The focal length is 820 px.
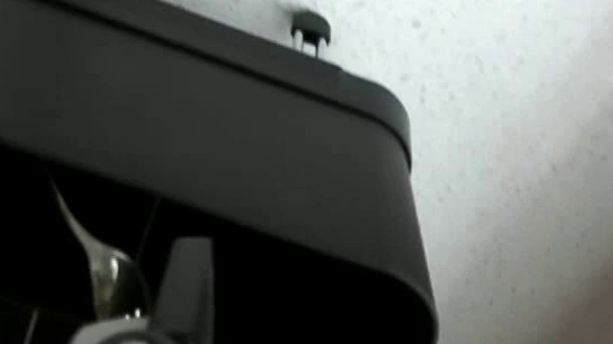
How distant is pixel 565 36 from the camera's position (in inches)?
16.35

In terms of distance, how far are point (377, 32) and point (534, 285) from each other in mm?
196

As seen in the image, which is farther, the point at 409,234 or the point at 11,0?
the point at 11,0

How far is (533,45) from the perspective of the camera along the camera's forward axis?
16.48 inches

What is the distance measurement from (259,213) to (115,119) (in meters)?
0.056

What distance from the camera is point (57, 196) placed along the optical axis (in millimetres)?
278

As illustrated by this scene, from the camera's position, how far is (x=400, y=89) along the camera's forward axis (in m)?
0.432

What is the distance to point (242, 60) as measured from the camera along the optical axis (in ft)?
1.082

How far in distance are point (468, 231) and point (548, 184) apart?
5.3cm

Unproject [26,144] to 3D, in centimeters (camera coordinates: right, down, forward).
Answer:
(-7.9, -0.8, 22.8)

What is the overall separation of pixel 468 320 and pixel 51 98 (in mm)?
345

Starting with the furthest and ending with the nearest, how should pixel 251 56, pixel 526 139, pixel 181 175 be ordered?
1. pixel 526 139
2. pixel 251 56
3. pixel 181 175

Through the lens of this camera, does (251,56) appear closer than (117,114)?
No

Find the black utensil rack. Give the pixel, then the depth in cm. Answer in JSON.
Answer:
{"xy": [91, 80], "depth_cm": 27.4}

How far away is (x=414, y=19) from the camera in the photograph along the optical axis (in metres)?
0.411

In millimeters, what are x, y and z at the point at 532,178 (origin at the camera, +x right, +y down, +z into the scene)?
(126, 4, 463)

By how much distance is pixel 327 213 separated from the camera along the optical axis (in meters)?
0.263

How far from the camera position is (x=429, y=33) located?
41.6 cm
